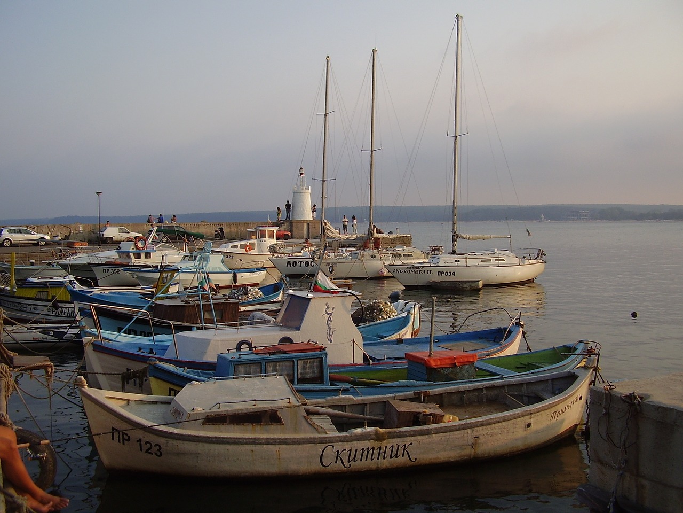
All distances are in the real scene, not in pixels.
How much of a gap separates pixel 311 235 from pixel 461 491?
156 feet

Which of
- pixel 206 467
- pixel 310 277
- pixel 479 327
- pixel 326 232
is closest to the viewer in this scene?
pixel 206 467

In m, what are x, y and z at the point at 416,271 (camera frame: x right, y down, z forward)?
(4.84, 0.95, 37.12)

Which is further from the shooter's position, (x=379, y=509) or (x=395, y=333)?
(x=395, y=333)

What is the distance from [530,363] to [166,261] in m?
26.0

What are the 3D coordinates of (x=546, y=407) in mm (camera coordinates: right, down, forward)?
(3900, 2883, 10953)

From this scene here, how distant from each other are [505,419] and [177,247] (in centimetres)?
3564

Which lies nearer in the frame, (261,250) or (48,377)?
(48,377)

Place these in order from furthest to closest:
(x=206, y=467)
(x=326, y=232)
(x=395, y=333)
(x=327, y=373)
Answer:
(x=326, y=232)
(x=395, y=333)
(x=327, y=373)
(x=206, y=467)

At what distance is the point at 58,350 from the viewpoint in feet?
62.4

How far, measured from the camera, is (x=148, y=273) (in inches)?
1256

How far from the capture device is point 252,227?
196 feet

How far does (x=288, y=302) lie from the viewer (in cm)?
1371

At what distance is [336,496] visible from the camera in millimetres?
9500

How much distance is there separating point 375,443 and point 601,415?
377 centimetres

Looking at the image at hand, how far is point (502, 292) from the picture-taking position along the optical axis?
3634 cm

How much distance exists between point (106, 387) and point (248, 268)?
24.6 metres

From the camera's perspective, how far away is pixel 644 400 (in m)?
6.96

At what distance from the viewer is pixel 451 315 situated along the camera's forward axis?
28.6 m

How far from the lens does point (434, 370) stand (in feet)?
39.3

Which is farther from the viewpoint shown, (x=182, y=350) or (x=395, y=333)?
(x=395, y=333)

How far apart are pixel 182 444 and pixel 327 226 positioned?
4365cm

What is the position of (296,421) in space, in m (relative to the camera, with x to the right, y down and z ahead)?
(-0.74, 2.69, 9.38)
